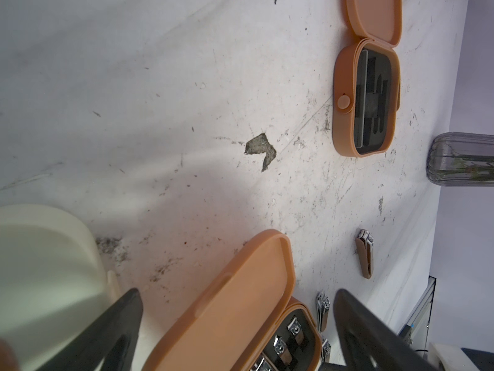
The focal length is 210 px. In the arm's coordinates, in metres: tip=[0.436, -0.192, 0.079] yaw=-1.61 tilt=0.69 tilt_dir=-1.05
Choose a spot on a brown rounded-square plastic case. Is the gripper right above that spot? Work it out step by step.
Brown rounded-square plastic case: pixel (373, 16)
Going straight down, the gripper lands at: (191, 252)
Offset right in the picture: about 0.199 m
Offset up in the picture: about 0.196 m
Picture right, in the arm's axes = (cos(yaw), sin(yaw)) = (cos(-1.61), sin(-1.61)) = (-0.039, -0.999)
Picture up, in the arm's axes = (-sin(yaw), cos(yaw)) = (0.999, -0.039)
Move = offset right * picture right + offset up * picture up = 0.199 * (-0.039, -0.999) + 0.196 * (0.999, -0.039) = (0.188, -0.206) m
Goal = tip + move = (0.436, -0.192) + (0.188, -0.206) = (0.624, -0.398) m
Length of the move = sqrt(0.188^2 + (-0.206)^2) = 0.279 m
Lined up (within 0.02 m)? 0.279 >= 0.02, so no
